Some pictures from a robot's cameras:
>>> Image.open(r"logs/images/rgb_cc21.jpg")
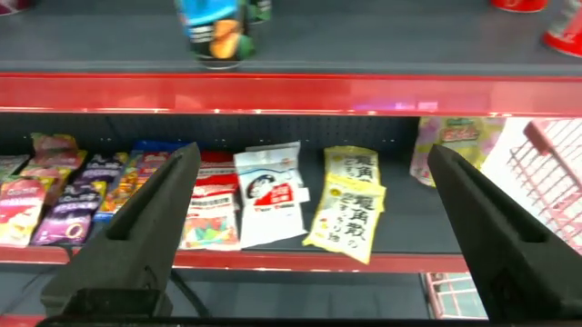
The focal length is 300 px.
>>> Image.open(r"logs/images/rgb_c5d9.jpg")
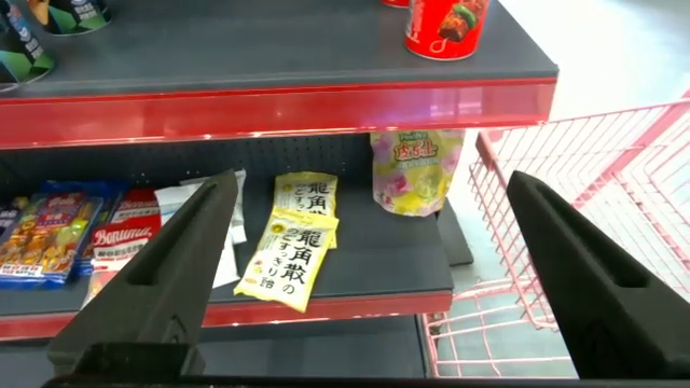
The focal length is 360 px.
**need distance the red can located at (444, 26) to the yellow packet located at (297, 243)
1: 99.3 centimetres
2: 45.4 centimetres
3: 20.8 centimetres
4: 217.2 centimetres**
2

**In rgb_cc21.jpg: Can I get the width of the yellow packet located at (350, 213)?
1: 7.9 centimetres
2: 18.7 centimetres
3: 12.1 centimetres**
3

